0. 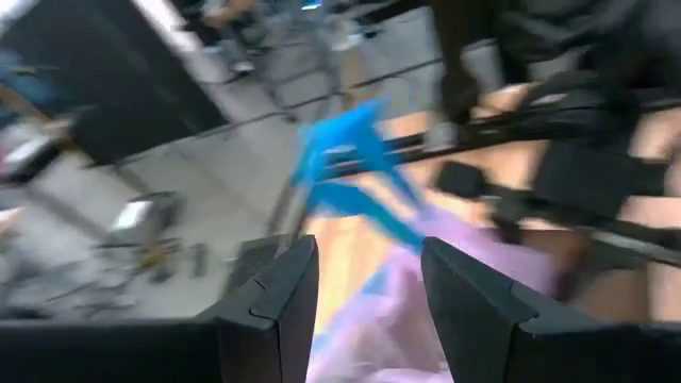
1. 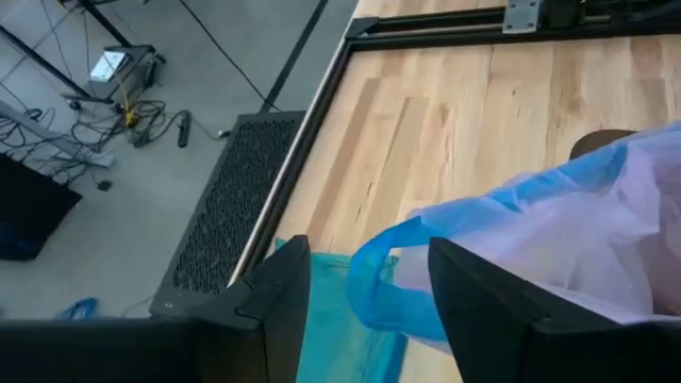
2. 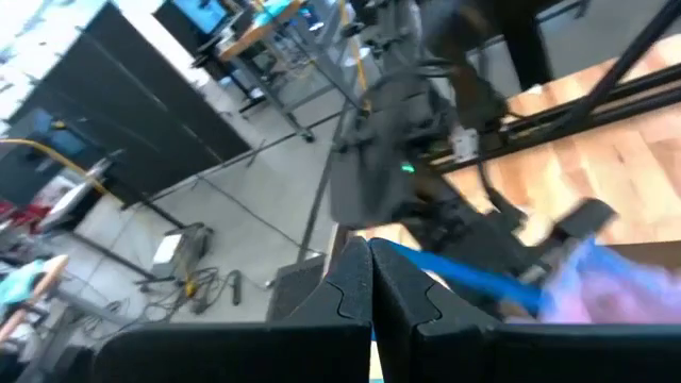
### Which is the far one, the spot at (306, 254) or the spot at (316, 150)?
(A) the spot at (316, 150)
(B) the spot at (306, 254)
(A)

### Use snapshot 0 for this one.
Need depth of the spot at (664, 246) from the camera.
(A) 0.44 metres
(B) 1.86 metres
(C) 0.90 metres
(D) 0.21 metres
(D)

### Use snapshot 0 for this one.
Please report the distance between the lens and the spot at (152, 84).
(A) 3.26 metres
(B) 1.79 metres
(A)

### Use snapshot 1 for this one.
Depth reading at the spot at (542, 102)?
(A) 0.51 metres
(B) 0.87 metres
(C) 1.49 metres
(A)

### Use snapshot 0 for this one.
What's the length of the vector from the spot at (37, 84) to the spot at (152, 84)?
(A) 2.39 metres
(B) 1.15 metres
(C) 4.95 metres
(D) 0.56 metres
(B)

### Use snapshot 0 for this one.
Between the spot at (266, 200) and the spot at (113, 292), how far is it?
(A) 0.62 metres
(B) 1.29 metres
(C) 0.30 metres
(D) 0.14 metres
(B)

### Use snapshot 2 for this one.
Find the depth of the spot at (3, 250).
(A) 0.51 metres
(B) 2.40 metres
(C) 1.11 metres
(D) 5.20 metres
(B)

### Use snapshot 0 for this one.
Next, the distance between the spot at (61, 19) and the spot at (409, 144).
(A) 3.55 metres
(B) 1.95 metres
(A)

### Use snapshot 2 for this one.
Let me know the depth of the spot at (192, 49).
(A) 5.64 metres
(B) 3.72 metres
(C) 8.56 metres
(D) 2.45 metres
(B)

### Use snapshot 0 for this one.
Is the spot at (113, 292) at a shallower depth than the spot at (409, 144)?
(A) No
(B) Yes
(A)

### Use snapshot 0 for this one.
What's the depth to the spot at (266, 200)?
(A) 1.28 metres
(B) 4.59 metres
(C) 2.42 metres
(C)

